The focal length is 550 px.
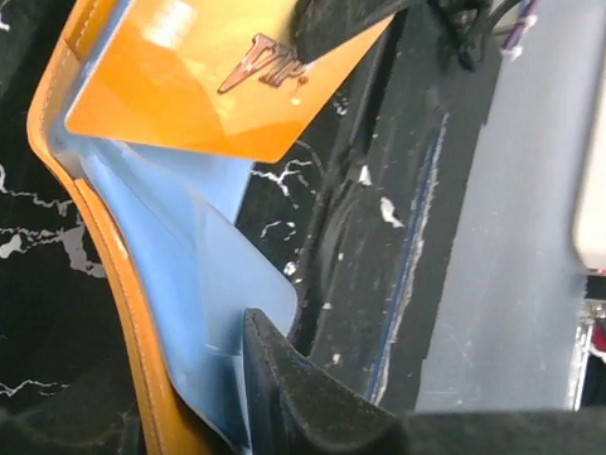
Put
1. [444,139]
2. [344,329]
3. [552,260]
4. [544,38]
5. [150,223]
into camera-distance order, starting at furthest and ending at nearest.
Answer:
[552,260] → [544,38] → [444,139] → [344,329] → [150,223]

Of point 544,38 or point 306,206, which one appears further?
point 544,38

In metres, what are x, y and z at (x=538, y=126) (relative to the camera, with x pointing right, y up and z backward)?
(0.210, 0.090, -0.533)

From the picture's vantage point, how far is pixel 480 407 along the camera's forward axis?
0.448m

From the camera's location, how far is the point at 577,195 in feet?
2.130

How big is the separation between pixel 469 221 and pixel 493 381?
0.147m

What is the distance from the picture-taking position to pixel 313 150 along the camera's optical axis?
10.27 inches

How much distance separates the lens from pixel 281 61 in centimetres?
13.0

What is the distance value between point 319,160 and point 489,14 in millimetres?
219

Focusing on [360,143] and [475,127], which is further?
[475,127]

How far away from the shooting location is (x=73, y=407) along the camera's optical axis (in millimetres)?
73

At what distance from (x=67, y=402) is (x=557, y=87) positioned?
593 mm

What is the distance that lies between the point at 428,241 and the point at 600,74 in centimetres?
46.9

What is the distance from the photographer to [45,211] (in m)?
0.154

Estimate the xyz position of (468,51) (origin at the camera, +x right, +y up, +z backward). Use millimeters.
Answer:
(106, 115, -382)

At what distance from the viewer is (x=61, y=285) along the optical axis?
0.520 feet

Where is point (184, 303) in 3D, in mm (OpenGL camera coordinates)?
(-25, -16, -110)

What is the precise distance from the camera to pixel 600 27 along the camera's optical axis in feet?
2.283

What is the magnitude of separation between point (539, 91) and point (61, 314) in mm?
487

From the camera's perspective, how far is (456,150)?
38.8 cm

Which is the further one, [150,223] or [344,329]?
[344,329]

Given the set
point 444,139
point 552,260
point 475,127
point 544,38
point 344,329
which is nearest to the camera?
point 344,329
